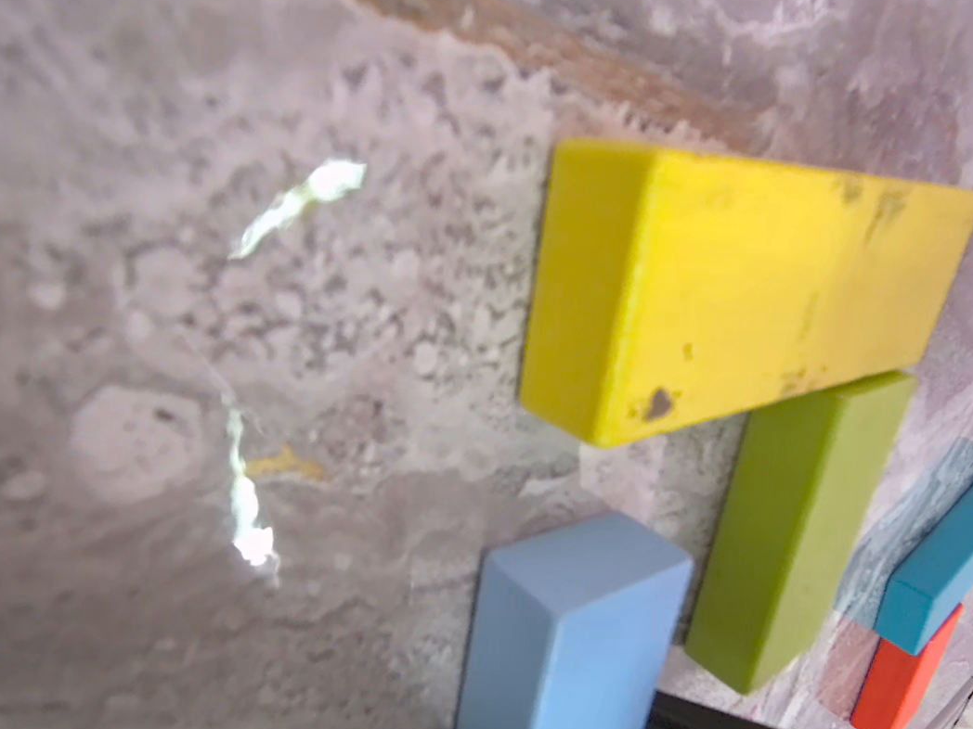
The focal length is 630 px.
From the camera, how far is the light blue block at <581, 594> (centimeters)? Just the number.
7.9

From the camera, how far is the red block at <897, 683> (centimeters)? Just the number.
24.9

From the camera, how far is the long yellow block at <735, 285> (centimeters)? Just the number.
7.1

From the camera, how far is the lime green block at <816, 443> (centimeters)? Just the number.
10.6

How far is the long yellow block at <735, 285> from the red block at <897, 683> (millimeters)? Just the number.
256

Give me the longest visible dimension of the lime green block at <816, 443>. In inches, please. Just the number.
2.3

